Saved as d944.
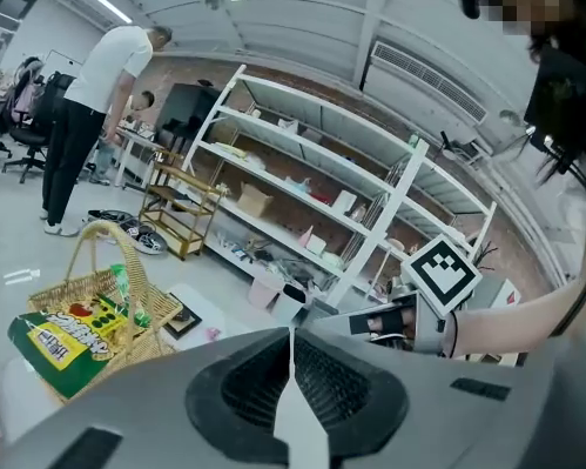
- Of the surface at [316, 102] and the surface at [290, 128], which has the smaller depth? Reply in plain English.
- The surface at [316, 102] is closer.
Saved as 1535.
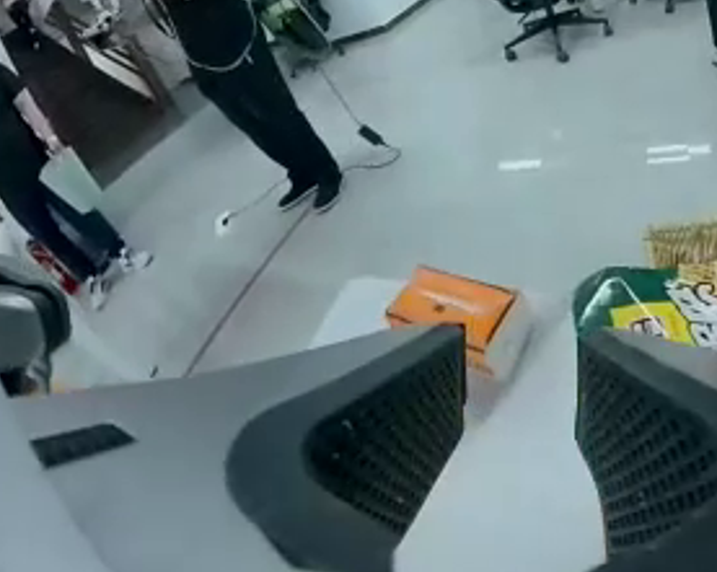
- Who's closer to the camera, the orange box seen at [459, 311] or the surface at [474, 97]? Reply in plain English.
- Pretty sure it's the orange box seen at [459, 311].
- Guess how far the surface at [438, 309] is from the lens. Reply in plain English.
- Somewhere near 1.5 ft.
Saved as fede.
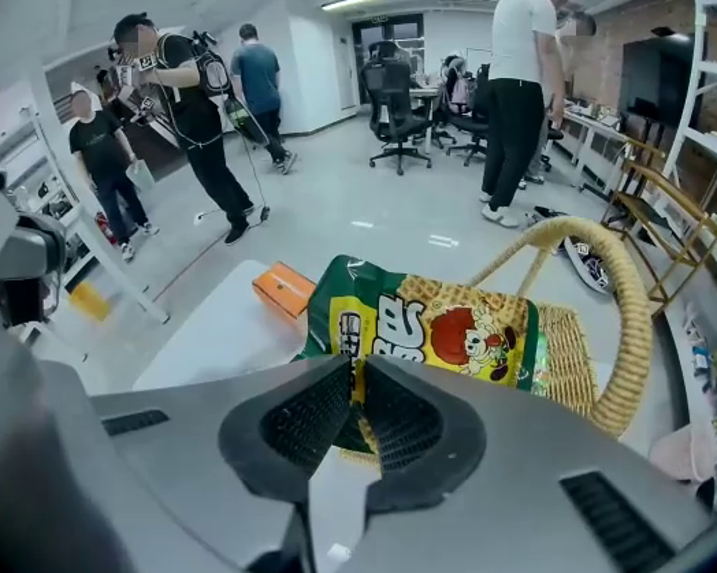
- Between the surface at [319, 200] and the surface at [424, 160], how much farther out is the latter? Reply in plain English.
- Looks like 1.2 ft.
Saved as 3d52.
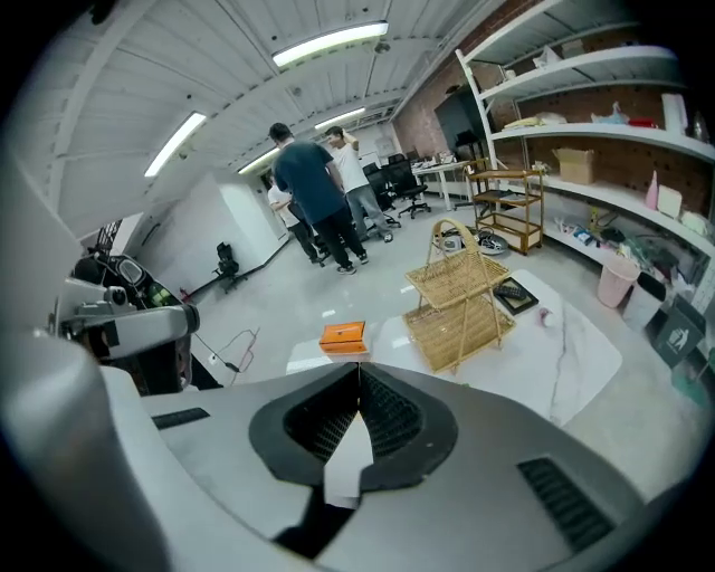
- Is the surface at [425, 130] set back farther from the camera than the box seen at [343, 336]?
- yes
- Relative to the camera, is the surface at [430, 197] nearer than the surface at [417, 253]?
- no
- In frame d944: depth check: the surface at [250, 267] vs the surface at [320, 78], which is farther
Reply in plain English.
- The surface at [320, 78] lies farther out.
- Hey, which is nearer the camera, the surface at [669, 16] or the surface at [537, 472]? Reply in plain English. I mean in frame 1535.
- Should be the surface at [537, 472].
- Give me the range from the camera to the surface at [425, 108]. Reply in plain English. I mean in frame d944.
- 4.7 ft or so.
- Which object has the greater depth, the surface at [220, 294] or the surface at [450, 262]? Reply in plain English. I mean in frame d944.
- That would be the surface at [220, 294].
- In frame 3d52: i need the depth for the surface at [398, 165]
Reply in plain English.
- 9.3 ft.
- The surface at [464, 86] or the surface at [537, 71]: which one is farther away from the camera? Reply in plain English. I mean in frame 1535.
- The surface at [464, 86] is deeper.
